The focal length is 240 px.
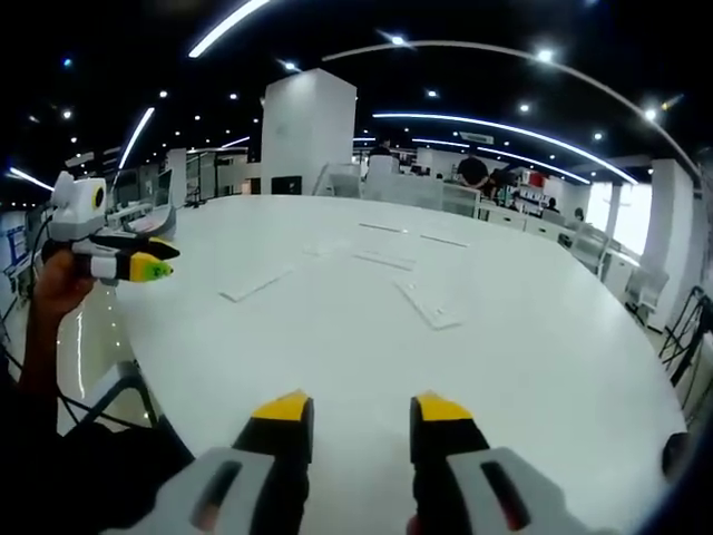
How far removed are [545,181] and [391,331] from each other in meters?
6.072

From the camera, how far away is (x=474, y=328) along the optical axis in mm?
218

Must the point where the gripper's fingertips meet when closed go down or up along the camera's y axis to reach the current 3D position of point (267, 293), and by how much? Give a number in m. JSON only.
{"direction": "up", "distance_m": 0.043}

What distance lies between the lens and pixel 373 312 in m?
0.238

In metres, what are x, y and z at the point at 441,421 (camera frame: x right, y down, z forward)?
(0.032, 0.054, 0.075)

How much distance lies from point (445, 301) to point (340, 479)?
0.224 metres

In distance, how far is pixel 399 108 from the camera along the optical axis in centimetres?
394.4

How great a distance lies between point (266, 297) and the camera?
25.3 centimetres

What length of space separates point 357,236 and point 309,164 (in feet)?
8.443

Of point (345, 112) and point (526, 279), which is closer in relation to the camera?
point (526, 279)

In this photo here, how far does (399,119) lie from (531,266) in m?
5.677

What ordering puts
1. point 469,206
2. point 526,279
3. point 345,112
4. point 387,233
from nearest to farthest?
1. point 526,279
2. point 387,233
3. point 469,206
4. point 345,112

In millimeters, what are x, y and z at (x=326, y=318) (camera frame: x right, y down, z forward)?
(-30, 34, 226)

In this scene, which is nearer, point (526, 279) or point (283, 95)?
point (526, 279)

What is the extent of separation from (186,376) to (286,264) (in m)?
0.229

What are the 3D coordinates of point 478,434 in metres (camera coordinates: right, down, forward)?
(0.044, 0.055, 0.064)

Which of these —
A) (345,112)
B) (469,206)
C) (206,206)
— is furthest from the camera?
(345,112)

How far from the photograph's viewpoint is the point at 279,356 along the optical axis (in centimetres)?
17.4

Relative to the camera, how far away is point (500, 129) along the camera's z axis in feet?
12.524

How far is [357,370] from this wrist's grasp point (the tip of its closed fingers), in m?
0.042

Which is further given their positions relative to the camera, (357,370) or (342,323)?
(342,323)

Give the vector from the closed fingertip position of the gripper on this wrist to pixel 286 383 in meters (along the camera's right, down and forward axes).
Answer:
(-0.061, 0.016, 0.021)

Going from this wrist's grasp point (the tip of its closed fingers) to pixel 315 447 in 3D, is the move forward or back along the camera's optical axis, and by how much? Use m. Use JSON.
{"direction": "back", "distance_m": 0.020}

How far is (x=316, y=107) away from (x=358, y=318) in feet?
10.020

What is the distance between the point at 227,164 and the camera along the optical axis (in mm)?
5145

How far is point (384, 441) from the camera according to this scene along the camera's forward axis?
0.114 meters

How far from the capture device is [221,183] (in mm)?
5332
